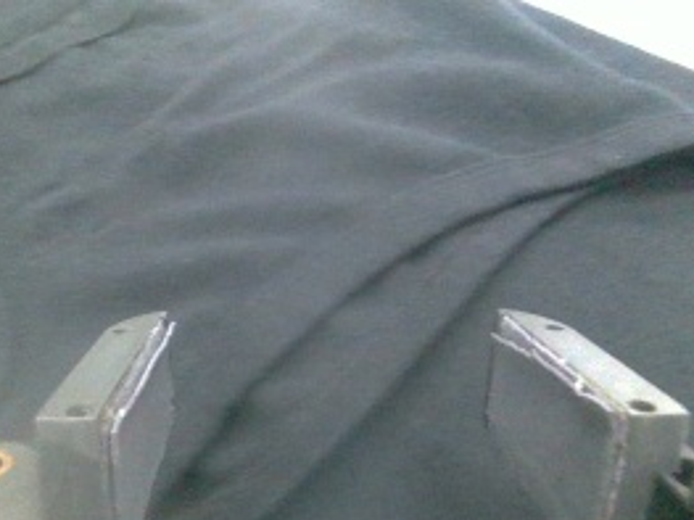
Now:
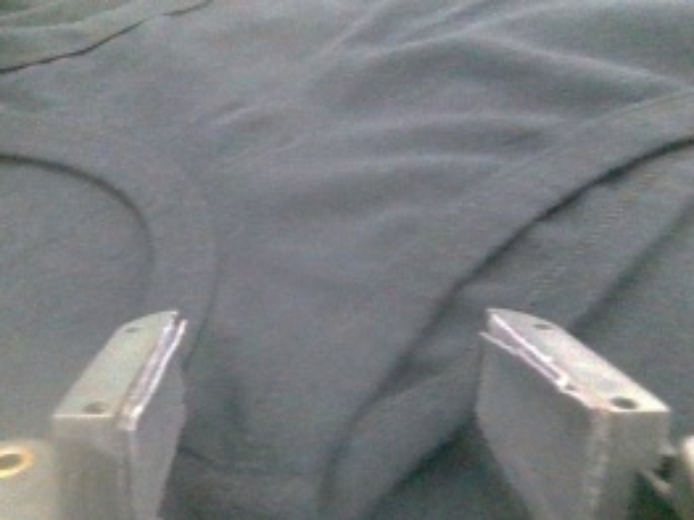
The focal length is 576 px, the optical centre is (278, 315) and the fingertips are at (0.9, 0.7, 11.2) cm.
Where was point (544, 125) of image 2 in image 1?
[355, 200]
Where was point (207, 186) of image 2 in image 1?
[15, 281]
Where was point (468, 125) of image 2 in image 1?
[283, 202]
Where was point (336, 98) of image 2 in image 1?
[156, 176]
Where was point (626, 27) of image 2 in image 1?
[437, 93]
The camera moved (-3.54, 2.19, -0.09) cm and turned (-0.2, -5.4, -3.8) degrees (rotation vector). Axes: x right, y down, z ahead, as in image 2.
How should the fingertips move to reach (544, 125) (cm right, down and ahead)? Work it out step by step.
In image 1: (355, 200)
Lens distortion: small
Without the rotation = (355, 200) rotated by (0.2, 5.4, 3.8) degrees = (419, 203)
Shift in x = 419 - 544 = -125 px
Pixels from centre = 419 - 278 = 141 px
Depth = (focal length × move right - pixels from centre × move ahead) / shift = (576 × (-3.54) - 141 × (-0.09)) / (-125) = (-2039.04 - (-12.69)) / (-125) = -2026.35 / (-125) = 16.2 cm
Right of the camera = (x - centre x) × depth / focal length = (544 - 278) × 16.2 / 576 = 7.5 cm
Down from the camera = (y - centre y) × depth / focal length = (125 - 315) × 16.2 / 576 = -5.3 cm
From the fingertips = (right, down, depth) - fingertips = (7.5, -5.3, 16.2) - (0.9, 0.7, 11.2) = (6.6, -6.0, 5.0) cm
Between the fingers? no
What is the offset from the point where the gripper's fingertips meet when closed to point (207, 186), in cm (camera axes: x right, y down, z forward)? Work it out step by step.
In image 1: (15, 281)
Lens distortion: small
Without the rotation = (15, 281) rotated by (0.2, 5.4, 3.8) degrees = (81, 265)
Shift in x = 81 - 207 = -126 px
Pixels from centre = 81 - 278 = -197 px
Depth = (focal length × move right - pixels from centre × move ahead) / shift = (576 × (-3.54) - (-197) × (-0.09)) / (-126) = (-2039.04 - 17.73) / (-126) = -2056.77 / (-126) = 16.3 cm
Right of the camera = (x - centre x) × depth / focal length = (207 - 278) × 16.3 / 576 = -2.0 cm
Down from the camera = (y - centre y) × depth / focal length = (186 - 315) × 16.3 / 576 = -3.7 cm
From the fingertips = (right, down, depth) - fingertips = (-2.0, -3.7, 16.3) - (0.9, 0.7, 11.2) = (-2.9, -4.4, 5.1) cm
Between the fingers? no
